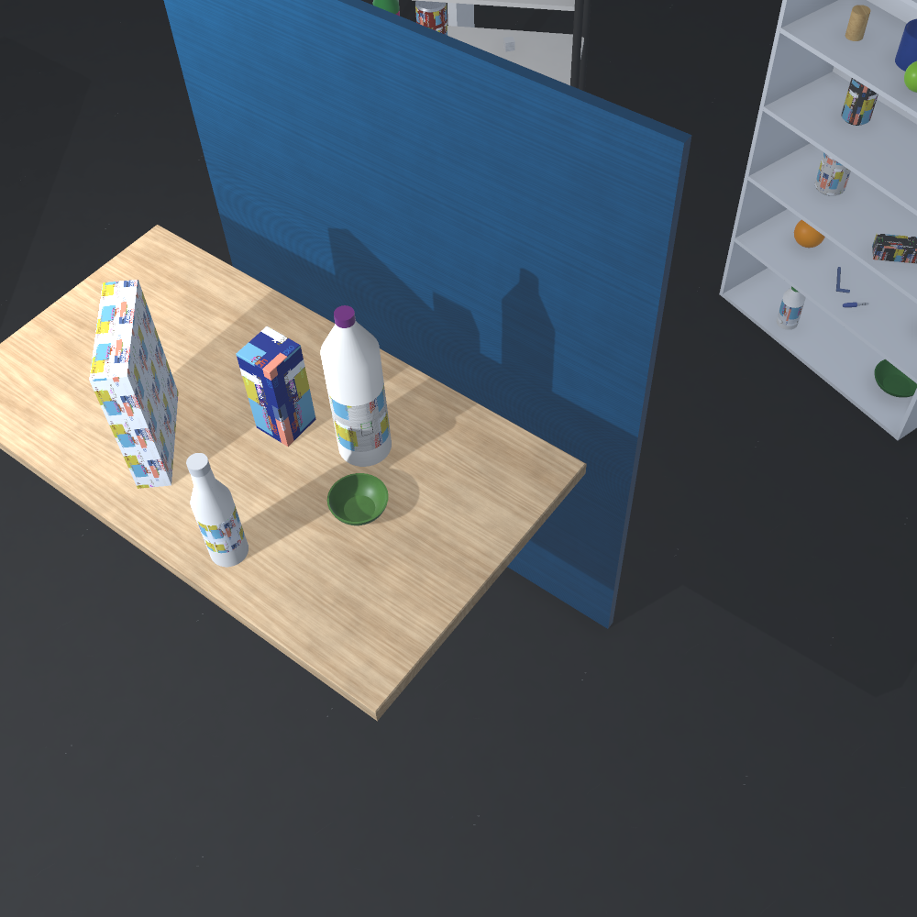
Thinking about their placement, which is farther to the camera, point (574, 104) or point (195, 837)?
point (195, 837)

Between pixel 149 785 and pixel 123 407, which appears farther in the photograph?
pixel 149 785

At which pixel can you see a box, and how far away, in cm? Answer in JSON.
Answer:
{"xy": [277, 385], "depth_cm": 174.8}

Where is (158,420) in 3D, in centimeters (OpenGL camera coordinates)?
(-47.3, 6.0, -177.1)

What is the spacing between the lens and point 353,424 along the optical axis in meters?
1.745

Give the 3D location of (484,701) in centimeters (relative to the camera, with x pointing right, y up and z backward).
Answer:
(5.6, -52.5, -242.5)

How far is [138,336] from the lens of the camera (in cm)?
169.2

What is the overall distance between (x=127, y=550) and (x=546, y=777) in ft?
3.697

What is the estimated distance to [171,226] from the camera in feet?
11.096

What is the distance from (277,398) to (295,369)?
0.054 metres

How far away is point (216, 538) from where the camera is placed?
1.662 m

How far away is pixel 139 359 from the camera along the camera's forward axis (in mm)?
1690

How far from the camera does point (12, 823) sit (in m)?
2.298

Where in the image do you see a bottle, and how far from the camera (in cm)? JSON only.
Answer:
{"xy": [215, 514], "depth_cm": 161.6}

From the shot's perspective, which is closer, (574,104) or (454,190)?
(574,104)

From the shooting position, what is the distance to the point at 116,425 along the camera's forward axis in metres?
1.691

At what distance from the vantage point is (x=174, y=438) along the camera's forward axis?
187.7 centimetres

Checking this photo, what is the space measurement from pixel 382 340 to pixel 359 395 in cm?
61.3

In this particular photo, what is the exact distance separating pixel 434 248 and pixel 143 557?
46.07 inches
